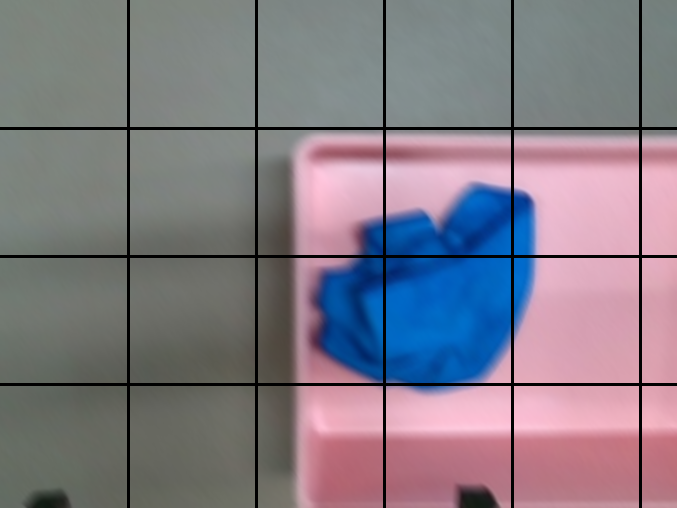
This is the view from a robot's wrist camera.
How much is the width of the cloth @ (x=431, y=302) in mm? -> 152 mm
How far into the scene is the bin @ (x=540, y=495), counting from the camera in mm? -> 442 mm
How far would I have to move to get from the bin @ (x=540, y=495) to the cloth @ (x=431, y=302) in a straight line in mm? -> 149 mm
